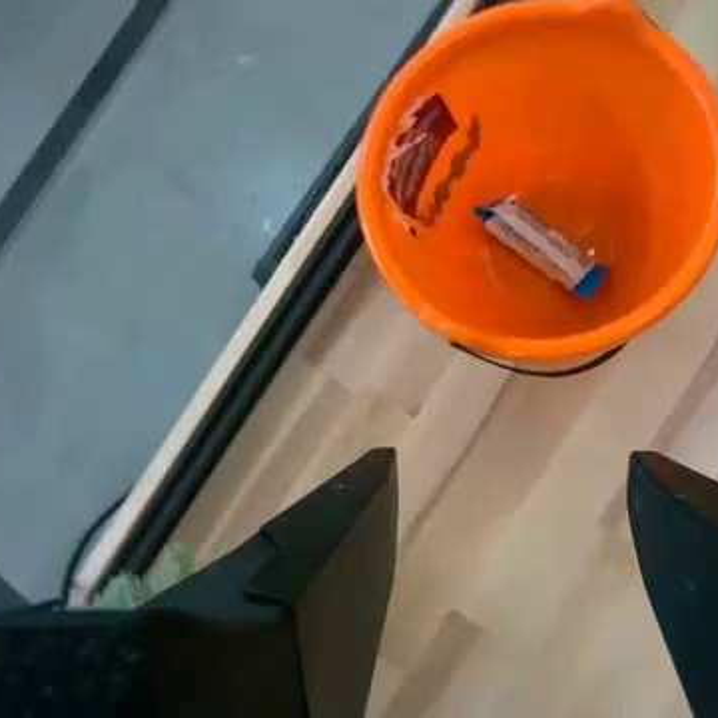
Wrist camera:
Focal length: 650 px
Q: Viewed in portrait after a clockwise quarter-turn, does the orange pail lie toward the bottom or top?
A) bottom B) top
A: A)
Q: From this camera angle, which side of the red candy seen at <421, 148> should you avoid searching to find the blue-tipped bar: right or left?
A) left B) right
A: A)
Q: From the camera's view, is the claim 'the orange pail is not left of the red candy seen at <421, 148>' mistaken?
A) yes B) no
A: B)
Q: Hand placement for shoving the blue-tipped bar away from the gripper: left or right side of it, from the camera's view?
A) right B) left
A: B)
